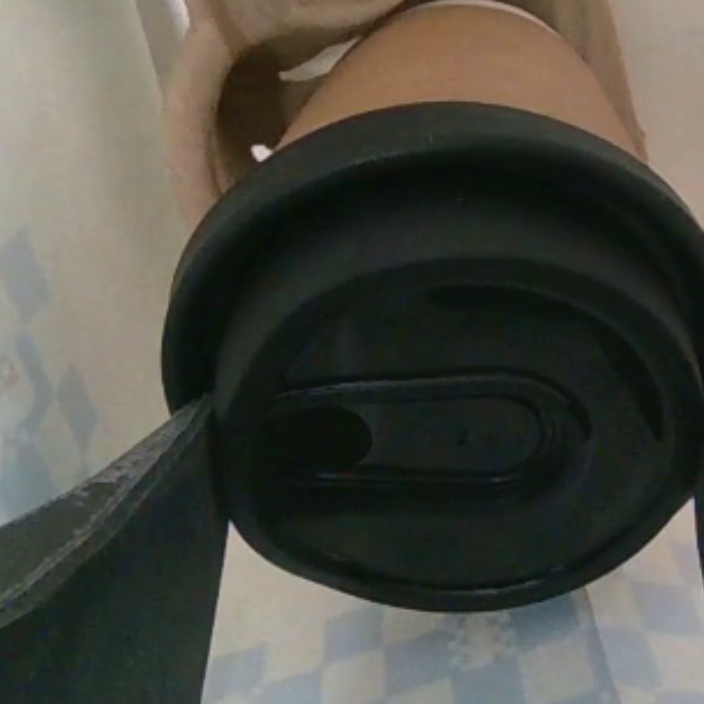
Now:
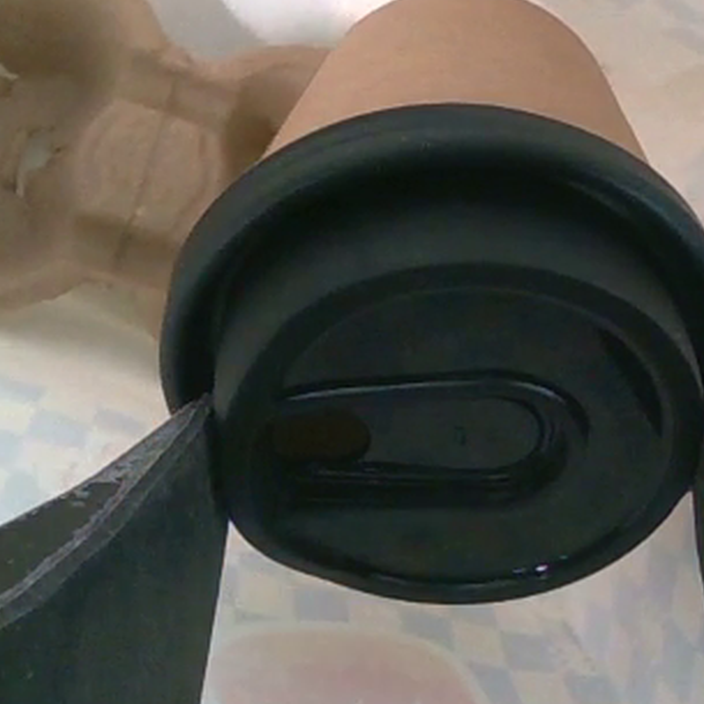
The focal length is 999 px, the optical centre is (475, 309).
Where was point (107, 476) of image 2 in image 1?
on the gripper
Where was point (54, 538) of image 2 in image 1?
on the gripper
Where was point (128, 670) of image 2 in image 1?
on the gripper
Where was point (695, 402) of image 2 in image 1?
on the gripper
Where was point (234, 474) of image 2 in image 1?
on the gripper
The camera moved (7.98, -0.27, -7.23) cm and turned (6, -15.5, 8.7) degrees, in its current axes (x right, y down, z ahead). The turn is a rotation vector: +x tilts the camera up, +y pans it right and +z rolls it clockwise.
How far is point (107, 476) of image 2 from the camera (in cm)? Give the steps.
Match in image 1: it moves with the camera, so can't triangulate
Depth by eye ≈ 11.0 cm
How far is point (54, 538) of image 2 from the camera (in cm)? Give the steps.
Match in image 1: it moves with the camera, so can't triangulate
Depth by eye ≈ 9.2 cm
